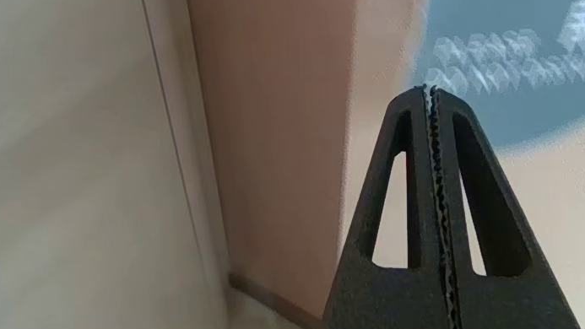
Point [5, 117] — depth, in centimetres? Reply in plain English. Point [5, 117] lies at roughly 51.4 cm from the camera.
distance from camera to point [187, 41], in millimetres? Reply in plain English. In camera coordinates, point [187, 41] has a depth of 664 mm.
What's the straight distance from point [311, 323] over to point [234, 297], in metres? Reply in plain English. Point [234, 297] lies at a distance from point [311, 323] of about 0.165 m.
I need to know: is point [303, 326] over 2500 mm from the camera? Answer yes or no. No.
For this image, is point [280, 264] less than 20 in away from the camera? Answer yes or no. No.
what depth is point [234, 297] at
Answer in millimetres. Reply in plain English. Point [234, 297] appears at a camera distance of 1086 mm.
